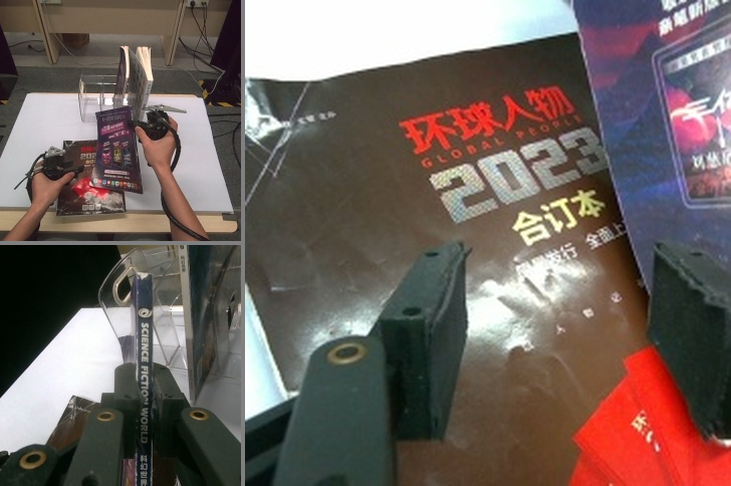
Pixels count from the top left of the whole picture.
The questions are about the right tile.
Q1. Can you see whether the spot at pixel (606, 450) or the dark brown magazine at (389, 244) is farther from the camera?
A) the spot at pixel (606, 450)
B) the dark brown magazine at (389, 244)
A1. B) the dark brown magazine at (389, 244)

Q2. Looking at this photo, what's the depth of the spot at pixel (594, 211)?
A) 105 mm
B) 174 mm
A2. B) 174 mm

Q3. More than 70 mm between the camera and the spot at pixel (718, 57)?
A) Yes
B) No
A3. A) Yes

